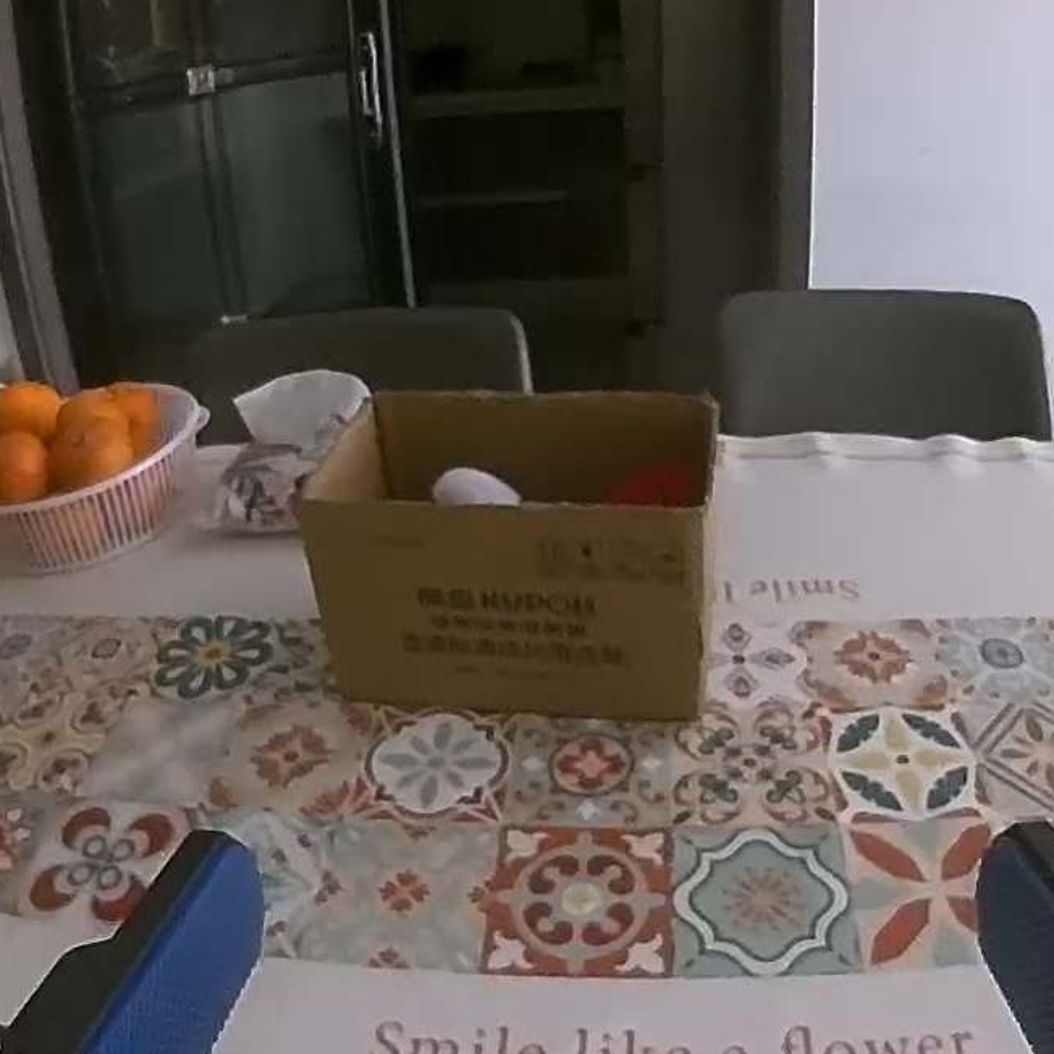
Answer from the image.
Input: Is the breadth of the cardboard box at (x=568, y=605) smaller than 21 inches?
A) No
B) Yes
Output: B) Yes
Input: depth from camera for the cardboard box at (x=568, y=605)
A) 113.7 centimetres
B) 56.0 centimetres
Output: B) 56.0 centimetres
